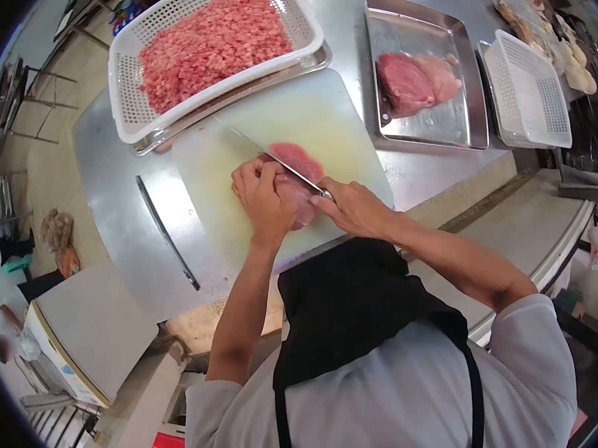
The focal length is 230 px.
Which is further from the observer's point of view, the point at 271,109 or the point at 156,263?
the point at 156,263

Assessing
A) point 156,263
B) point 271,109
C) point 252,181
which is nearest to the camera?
point 252,181

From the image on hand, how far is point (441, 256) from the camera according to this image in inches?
10.53

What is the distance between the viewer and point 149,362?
3.646 ft

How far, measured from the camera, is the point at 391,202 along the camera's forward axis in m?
0.458

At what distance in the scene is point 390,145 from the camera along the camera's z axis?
464 millimetres

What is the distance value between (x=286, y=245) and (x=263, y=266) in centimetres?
13.1

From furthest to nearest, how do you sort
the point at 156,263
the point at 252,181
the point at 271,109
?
the point at 156,263 → the point at 271,109 → the point at 252,181

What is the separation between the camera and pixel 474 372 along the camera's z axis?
0.124 meters

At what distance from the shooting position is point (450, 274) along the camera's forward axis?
26.9 cm

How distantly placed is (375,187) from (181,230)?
0.446m

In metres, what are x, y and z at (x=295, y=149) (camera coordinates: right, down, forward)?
(-0.009, -0.141, 0.424)

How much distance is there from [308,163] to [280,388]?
1.225 ft

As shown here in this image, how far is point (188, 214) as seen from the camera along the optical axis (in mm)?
480

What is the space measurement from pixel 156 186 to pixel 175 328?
5.109 ft

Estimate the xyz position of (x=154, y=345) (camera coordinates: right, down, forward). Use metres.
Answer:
(-1.047, 0.873, 1.235)

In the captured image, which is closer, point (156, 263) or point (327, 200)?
point (327, 200)

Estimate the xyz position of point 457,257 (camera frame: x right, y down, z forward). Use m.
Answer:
(0.213, 0.048, 0.254)

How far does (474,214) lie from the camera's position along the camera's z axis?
1190mm

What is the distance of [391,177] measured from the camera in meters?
0.476

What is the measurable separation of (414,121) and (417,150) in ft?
0.228

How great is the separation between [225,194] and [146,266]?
0.998ft
